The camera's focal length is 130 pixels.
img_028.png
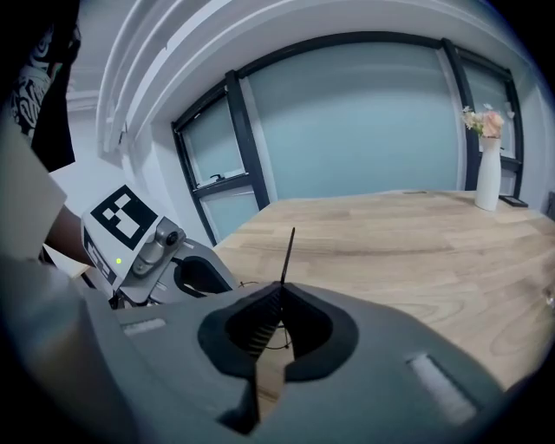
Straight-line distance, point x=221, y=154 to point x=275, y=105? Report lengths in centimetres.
68 cm
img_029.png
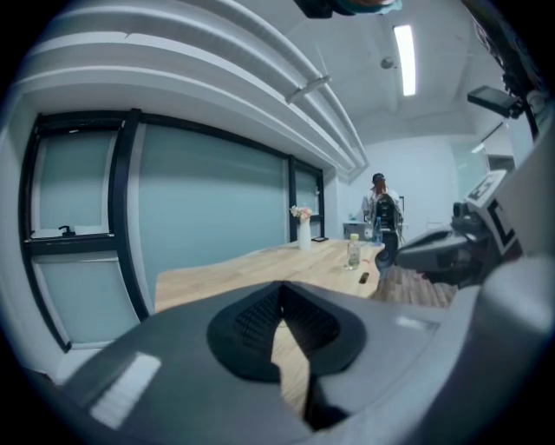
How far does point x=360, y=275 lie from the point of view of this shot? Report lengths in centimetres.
52 cm
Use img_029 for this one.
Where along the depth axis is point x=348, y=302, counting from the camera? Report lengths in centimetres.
6 cm
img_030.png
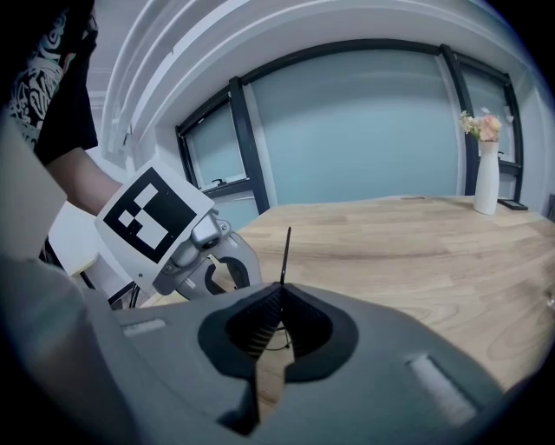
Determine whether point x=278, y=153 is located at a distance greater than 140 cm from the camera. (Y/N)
N
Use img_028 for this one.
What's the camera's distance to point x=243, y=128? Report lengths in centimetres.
86 cm
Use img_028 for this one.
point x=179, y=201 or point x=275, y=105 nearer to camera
Point x=275, y=105
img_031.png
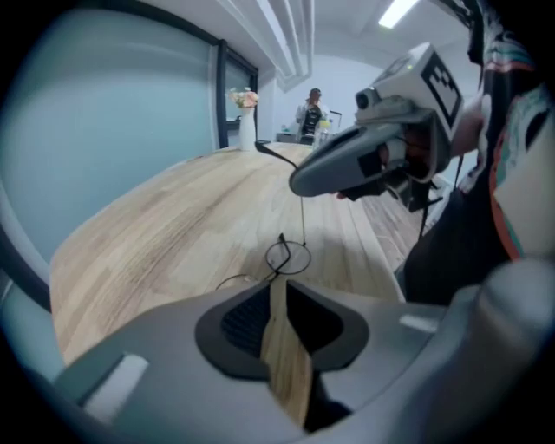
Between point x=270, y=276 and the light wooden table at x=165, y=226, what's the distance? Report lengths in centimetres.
21 cm
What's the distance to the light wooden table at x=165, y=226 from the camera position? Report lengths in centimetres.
19 cm
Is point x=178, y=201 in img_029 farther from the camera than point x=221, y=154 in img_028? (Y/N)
N
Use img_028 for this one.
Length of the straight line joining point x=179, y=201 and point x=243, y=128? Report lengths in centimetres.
107 cm
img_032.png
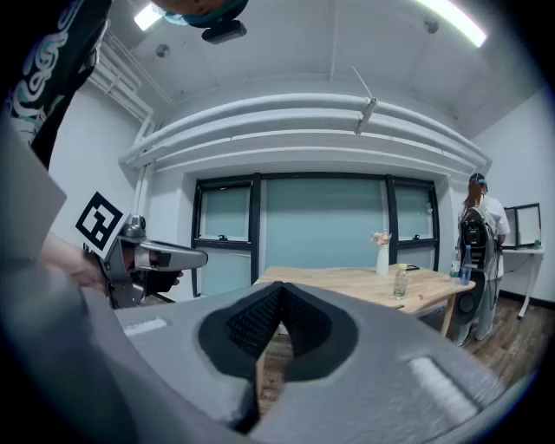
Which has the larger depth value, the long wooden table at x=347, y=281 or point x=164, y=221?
Point x=164, y=221
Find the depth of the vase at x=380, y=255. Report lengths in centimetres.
86 cm
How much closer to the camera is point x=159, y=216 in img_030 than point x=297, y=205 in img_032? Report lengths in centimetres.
154 cm
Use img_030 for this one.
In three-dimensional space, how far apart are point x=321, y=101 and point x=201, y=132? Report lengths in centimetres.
122 cm
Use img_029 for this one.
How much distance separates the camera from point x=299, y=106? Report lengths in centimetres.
103 cm
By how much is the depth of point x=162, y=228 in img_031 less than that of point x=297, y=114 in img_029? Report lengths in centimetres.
101 cm
